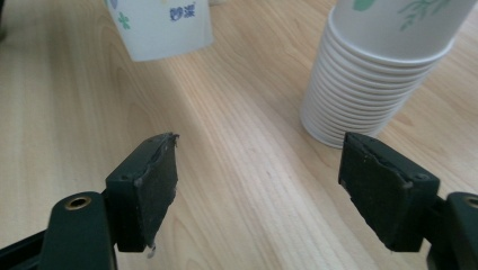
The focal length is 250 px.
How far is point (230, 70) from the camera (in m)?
0.27
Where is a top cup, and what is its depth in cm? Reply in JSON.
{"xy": [403, 30], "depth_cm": 12.1}
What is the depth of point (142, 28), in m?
0.13
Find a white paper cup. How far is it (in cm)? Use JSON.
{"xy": [164, 26], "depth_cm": 12.9}
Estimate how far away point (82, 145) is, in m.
0.22
